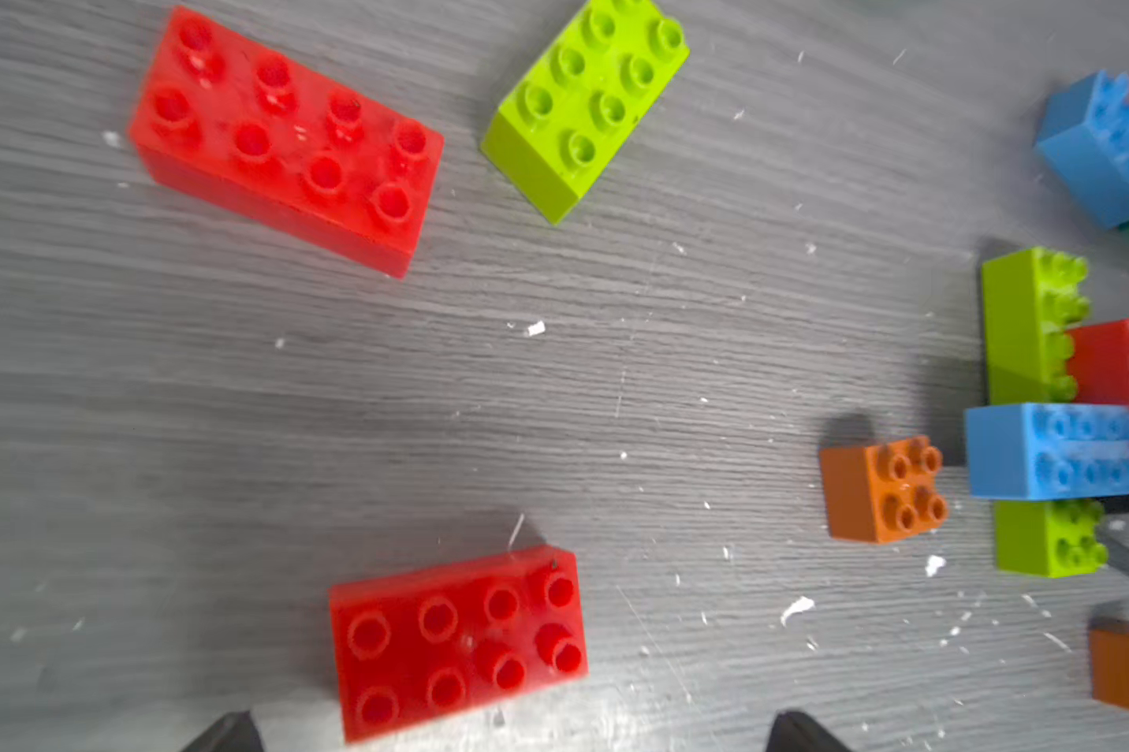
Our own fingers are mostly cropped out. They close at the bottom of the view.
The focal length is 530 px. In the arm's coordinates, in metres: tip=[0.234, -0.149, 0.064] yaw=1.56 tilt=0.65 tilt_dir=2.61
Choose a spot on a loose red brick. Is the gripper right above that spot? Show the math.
Loose red brick: pixel (459, 642)
Where the gripper would land: (458, 689)
Offset right in the image ~ 0.001 m
Offset up in the image ~ 0.009 m
Image right, in the arm's axes = (cos(yaw), sin(yaw)) = (cos(1.56), sin(1.56)) = (0.011, 1.000)
Image up, in the arm's axes = (-sin(yaw), cos(yaw)) = (-1.000, 0.011)
Move = offset right * image right + offset up * image up = 0.001 * (0.011, 1.000) + 0.009 * (-1.000, 0.011) = (-0.009, 0.001) m
New position = tip + move = (0.234, -0.149) + (-0.009, 0.001) = (0.225, -0.148) m
Distance to move = sqrt((-0.009)**2 + 0.001**2) = 0.009 m
Lined up (within 0.02 m)? 0.009 < 0.02, so yes
